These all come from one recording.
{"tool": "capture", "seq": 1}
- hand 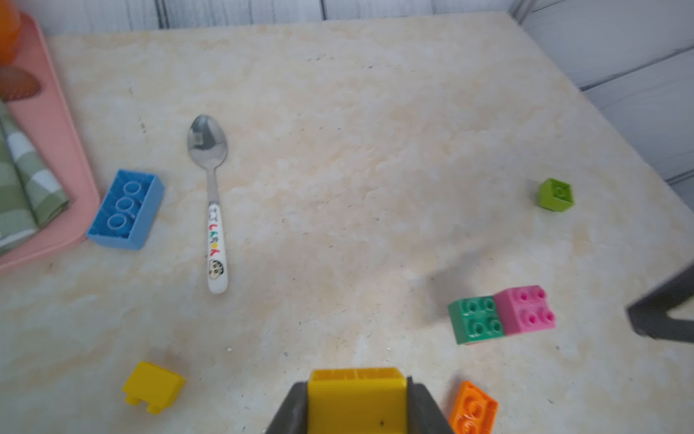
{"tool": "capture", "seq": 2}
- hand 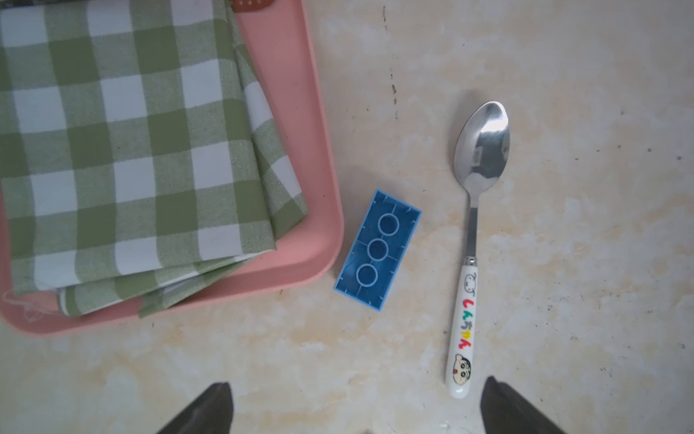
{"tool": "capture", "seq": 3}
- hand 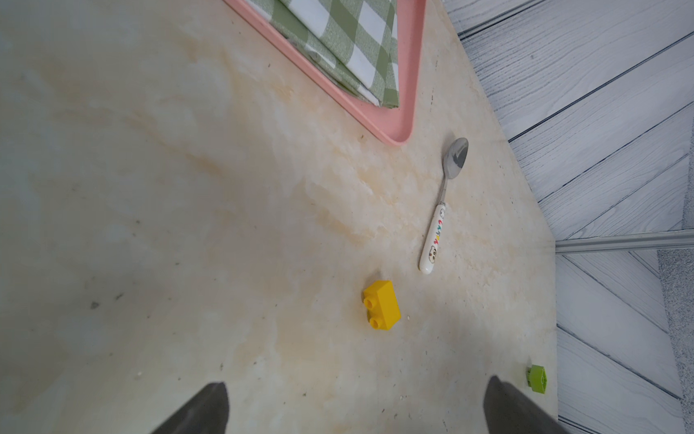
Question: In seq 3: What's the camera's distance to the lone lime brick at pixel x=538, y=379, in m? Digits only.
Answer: 0.471

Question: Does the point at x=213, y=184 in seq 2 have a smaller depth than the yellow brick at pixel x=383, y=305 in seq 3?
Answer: yes

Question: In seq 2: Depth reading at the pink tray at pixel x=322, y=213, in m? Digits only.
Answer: 0.186

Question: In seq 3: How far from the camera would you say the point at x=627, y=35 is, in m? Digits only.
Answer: 0.416

